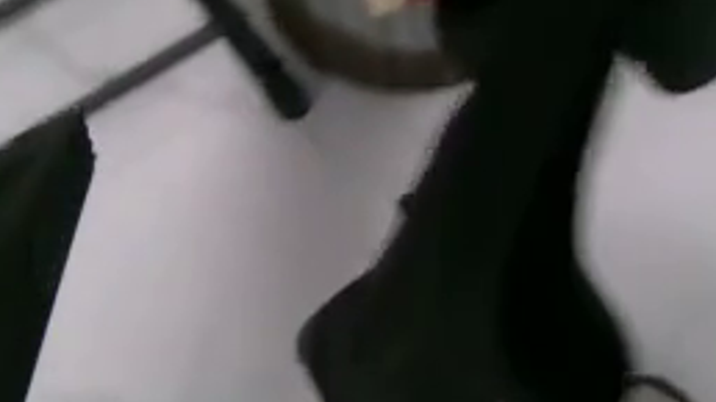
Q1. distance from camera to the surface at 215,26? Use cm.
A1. 99.3 centimetres.

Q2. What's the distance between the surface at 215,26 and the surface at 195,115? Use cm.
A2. 10.4 centimetres.

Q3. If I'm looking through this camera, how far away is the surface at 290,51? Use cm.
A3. 99.4 centimetres.

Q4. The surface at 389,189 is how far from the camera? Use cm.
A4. 94.1 centimetres.

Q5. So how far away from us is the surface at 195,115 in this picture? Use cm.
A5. 97.4 centimetres.

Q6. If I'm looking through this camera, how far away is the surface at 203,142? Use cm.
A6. 96.2 centimetres.

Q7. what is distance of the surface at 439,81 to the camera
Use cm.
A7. 94.9 centimetres.

